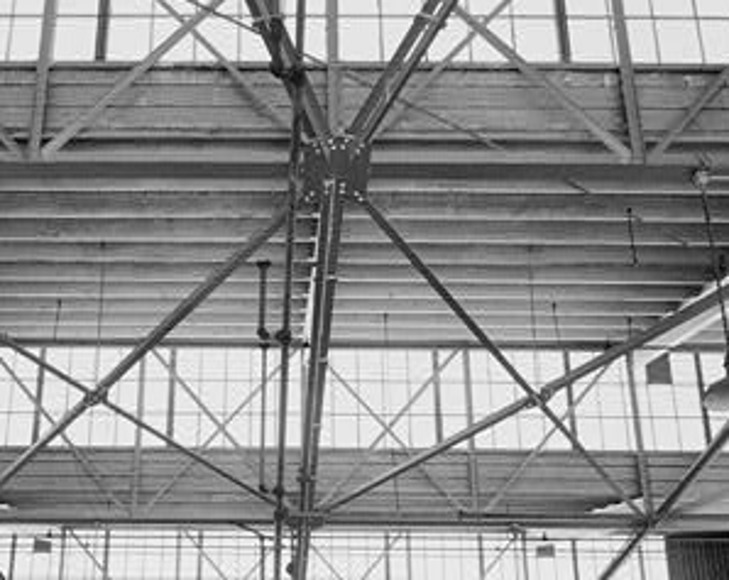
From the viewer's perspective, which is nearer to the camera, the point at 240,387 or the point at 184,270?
the point at 184,270

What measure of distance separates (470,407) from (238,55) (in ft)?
32.1

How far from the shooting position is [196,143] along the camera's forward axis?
15842 mm

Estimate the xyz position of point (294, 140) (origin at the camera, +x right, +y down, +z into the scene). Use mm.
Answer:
(-731, -1545, 12330)

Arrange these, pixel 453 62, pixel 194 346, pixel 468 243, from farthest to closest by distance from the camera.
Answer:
pixel 194 346 > pixel 468 243 > pixel 453 62

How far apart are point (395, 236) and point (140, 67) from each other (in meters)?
3.56

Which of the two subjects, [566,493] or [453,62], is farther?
[566,493]

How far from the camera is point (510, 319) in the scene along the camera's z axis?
21840 millimetres

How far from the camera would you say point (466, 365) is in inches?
953

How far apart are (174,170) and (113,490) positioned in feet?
29.4

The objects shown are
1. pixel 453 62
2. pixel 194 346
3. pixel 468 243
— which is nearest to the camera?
pixel 453 62

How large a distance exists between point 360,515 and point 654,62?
8.65m

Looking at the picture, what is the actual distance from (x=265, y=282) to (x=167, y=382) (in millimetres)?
6477

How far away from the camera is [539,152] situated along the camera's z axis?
15664 millimetres

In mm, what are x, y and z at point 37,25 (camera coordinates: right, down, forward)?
(-4548, -3666, 16420)

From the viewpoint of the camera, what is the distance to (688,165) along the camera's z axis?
49.8 ft

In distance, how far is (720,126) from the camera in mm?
15723

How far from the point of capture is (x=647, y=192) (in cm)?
1616

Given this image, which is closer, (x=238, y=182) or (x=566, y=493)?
(x=238, y=182)

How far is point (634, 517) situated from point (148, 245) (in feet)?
31.1

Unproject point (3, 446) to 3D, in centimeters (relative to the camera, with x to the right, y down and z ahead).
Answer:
(-755, 327, 2415)

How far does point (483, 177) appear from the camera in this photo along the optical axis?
15223mm

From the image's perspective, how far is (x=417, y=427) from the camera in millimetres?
24385
